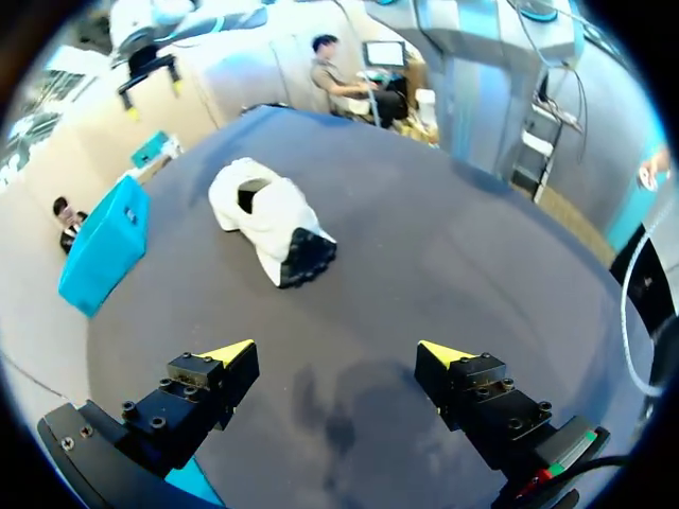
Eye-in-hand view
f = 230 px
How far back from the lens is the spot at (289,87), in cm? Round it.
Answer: 173 centimeters.
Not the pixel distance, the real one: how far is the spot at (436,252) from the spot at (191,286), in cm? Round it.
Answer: 36 centimeters.
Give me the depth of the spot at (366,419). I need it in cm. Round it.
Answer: 17 centimeters.
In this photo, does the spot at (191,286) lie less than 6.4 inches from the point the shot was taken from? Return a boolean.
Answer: False
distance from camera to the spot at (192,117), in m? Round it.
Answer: 1.55 meters.
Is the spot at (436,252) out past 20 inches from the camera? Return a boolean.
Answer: False
